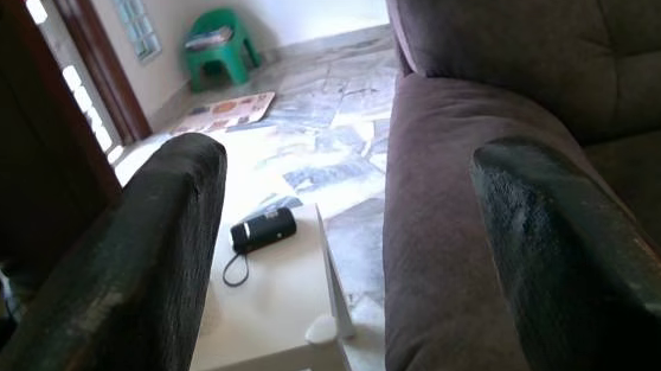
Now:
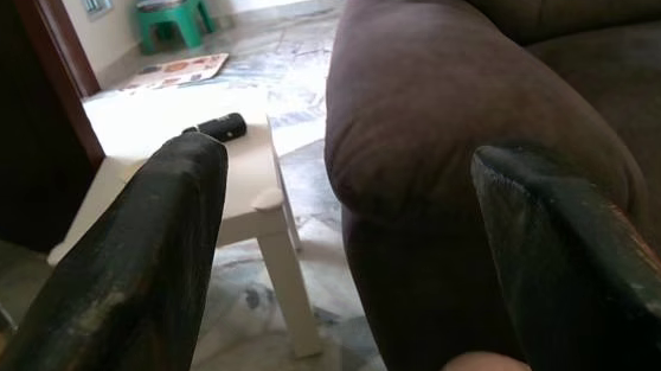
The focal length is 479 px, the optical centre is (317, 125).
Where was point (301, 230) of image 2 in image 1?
[354, 311]
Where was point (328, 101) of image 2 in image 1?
[386, 281]
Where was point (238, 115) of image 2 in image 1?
[287, 210]
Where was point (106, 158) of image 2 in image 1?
hidden
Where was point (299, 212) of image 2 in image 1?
[350, 289]
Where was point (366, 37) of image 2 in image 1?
[425, 188]
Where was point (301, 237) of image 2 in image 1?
[354, 321]
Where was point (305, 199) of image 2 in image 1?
[357, 273]
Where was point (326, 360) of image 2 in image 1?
out of view
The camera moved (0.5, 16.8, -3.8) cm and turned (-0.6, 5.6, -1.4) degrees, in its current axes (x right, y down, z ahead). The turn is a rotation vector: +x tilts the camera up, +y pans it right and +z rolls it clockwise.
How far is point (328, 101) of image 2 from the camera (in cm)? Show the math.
Same point in image 1: (386, 281)
Lens distortion: small
Corrected for the turn = (386, 281) rotated by (0.6, -5.6, 1.4) degrees = (335, 275)
Disparity in y = 275 - 101 = 174 px
Pixels from centre = 275 - 125 = 150 px
Depth = (focal length · move down - pixels from centre · move ahead) / disparity = (479 · 16.8 - 150 · (-3.8)) / 174 = (8047.2 - (-570)) / 174 = 8617.2 / 174 = 49.5 cm
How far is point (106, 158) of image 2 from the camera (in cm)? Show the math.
Same point in image 1: hidden, so can't triangulate
Depth ≈ 91.5 cm
